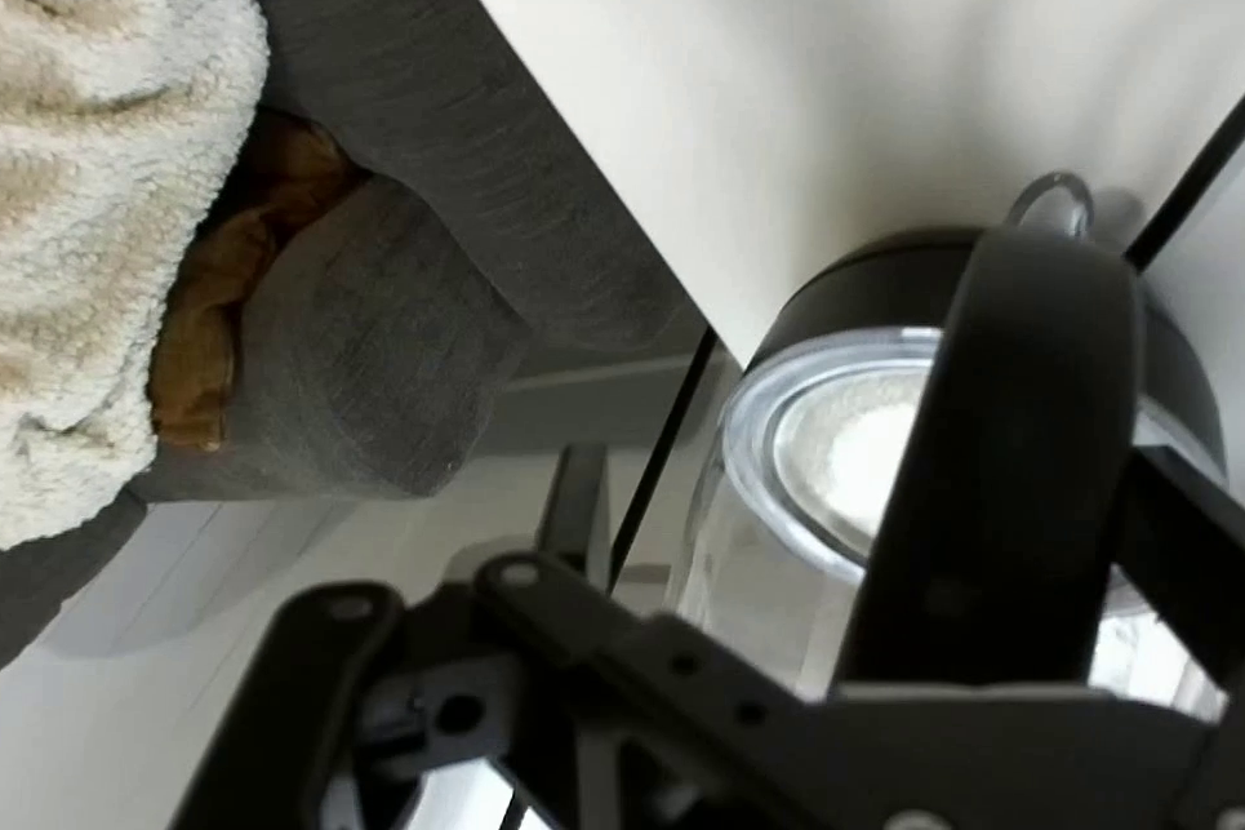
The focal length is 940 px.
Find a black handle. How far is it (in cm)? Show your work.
Position in the image: (991, 456)
Edges: (907, 444), (1114, 499)
Size in pixels = √((1114 − 907)² + (499 − 444)²) = 214 px
Physical size ≈ 3.3 cm
Depth = focal length × physical size / size in pixels = 940 × 3.3 / 214 = 14.5 cm
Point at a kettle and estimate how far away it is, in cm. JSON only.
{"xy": [776, 487], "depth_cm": 32.9}
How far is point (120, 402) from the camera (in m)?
0.875
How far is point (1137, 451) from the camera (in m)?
0.155
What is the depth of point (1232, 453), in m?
0.327
